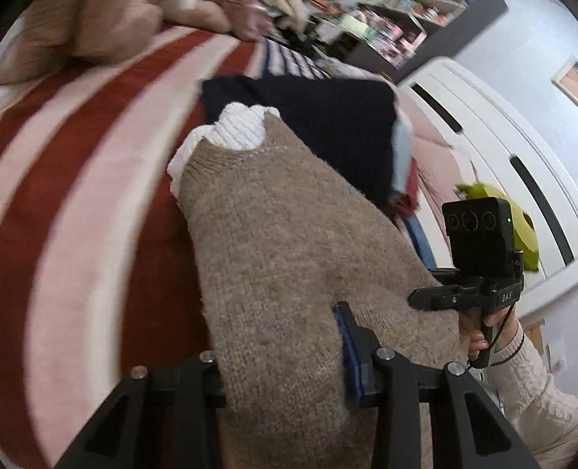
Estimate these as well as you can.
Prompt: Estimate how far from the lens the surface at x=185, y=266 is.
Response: 186 mm.

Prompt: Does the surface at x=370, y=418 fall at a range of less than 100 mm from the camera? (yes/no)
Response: Yes.

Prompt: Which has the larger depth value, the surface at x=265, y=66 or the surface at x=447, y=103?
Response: The surface at x=447, y=103.

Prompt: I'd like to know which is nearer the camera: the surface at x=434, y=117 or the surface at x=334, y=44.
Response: The surface at x=434, y=117.

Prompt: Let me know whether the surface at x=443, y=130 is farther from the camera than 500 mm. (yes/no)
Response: Yes.

